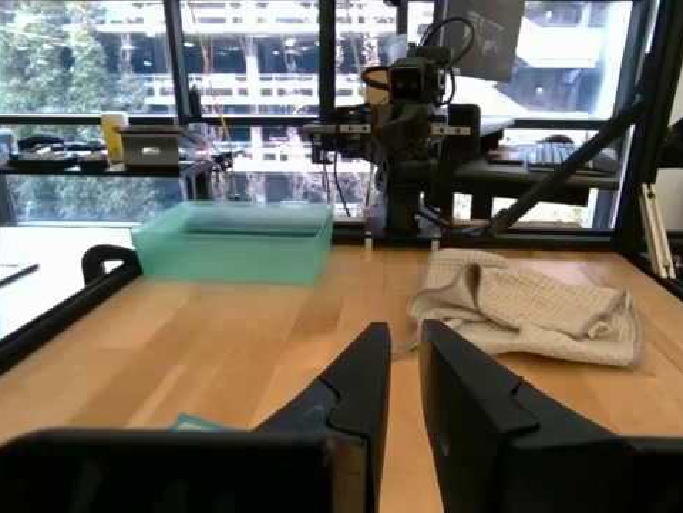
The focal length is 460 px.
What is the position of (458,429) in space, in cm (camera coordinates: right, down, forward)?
(1.9, 2.8, 7.4)

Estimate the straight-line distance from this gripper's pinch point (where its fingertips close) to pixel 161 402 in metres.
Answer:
0.323

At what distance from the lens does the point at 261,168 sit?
9.249 ft

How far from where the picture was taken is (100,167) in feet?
6.243

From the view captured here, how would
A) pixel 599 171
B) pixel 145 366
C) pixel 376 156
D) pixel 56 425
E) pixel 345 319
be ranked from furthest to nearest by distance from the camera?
pixel 599 171
pixel 376 156
pixel 345 319
pixel 145 366
pixel 56 425

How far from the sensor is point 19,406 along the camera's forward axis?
0.370m

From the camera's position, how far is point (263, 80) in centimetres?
278.9

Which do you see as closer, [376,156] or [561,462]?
[561,462]

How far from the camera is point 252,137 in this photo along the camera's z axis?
2.768 metres

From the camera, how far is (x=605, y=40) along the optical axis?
99.50 inches

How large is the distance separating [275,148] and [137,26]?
3.556ft

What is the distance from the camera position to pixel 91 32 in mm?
2779

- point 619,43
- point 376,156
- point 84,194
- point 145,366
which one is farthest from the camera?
point 84,194

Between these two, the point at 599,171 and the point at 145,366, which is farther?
the point at 599,171

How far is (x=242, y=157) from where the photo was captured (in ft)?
9.199

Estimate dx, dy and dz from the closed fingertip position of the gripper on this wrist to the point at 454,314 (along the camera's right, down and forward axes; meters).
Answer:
(0.105, 0.041, 0.376)

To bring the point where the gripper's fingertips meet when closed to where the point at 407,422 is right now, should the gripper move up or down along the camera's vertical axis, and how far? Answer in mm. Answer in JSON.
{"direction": "down", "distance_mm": 104}

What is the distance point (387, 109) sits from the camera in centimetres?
55.6

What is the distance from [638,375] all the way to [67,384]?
494mm

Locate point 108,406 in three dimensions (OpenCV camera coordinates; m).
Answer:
(-0.183, 0.118, 0.368)

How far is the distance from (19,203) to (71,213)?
38.6 centimetres

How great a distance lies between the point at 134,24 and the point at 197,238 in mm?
2767

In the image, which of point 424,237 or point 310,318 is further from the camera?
point 424,237

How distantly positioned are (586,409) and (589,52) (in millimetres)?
2825

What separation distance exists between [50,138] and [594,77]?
2.861 m

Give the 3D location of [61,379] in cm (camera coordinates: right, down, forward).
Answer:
(-24.0, 10.6, 40.3)

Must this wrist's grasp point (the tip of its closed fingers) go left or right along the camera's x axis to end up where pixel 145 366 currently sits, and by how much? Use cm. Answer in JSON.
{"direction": "left", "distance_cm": 19.2}
